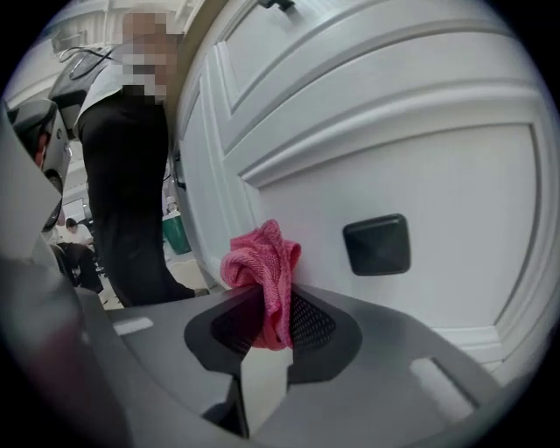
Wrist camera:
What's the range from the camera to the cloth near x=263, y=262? Around 9.8 cm.
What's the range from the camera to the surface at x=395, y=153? Around 4.8 cm.
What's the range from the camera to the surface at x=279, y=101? Around 7.6 cm.
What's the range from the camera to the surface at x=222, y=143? Around 14.4 cm.
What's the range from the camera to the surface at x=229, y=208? Around 16.9 cm.
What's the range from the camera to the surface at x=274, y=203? Around 11.6 cm.
